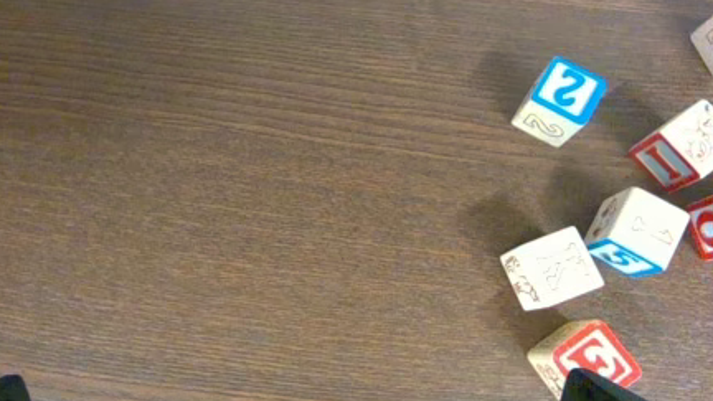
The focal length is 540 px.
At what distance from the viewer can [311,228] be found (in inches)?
11.48

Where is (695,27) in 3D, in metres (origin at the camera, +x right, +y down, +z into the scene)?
(0.199, -0.102, 0.339)

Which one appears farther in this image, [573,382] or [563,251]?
[563,251]

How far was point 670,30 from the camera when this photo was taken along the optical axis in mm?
337

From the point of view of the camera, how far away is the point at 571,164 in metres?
0.310

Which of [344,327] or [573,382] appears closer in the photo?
[573,382]

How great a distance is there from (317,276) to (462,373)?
88 millimetres

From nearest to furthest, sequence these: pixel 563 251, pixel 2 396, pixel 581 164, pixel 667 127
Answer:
1. pixel 2 396
2. pixel 563 251
3. pixel 667 127
4. pixel 581 164

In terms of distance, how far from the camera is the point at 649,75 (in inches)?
12.92

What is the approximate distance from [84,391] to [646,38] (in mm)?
373

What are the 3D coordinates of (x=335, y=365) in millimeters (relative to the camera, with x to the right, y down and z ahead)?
(-11, 84, 272)

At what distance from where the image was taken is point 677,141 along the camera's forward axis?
11.12 inches

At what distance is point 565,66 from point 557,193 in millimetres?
67

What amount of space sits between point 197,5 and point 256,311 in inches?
7.57

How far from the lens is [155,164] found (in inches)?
11.69

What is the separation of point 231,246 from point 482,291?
0.443ft

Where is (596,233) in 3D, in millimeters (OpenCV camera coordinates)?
(121, 17, 286)

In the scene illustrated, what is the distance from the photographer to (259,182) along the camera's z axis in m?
0.297

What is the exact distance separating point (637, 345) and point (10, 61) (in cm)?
39.0

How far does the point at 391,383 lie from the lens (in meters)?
0.271

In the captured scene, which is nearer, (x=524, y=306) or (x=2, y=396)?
(x=2, y=396)

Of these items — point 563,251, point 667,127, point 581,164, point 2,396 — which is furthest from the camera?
point 581,164

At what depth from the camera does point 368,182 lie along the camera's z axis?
11.84 inches
